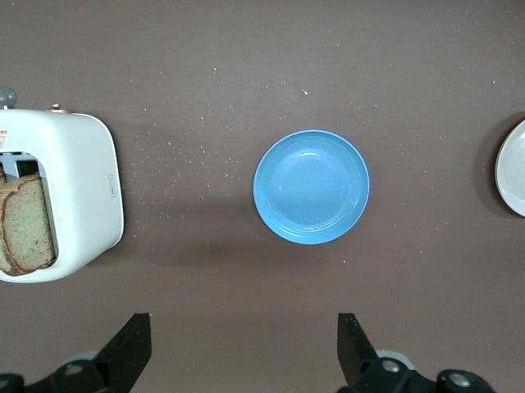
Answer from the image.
Which side, left or right, should the arm veer to deliberately nudge the toaster? Answer: Left.
Which half of the photo, right or left, would you crop off to get rid of the toaster? Answer: Left.
